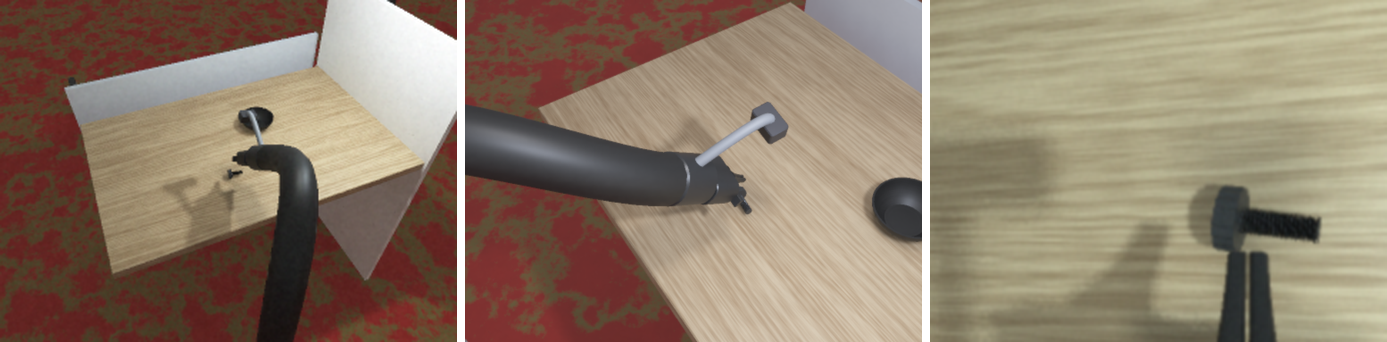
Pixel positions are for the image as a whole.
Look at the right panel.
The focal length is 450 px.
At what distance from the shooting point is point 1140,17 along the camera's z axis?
0.778 ft

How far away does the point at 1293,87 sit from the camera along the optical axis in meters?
0.201

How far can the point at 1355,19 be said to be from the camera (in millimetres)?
192

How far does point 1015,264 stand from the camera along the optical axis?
253mm

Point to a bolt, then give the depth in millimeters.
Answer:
(1255, 222), 184 millimeters

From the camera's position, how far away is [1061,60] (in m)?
0.254

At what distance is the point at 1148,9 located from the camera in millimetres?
236

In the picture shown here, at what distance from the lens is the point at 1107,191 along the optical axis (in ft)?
0.772

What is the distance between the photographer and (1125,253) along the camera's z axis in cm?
22.8
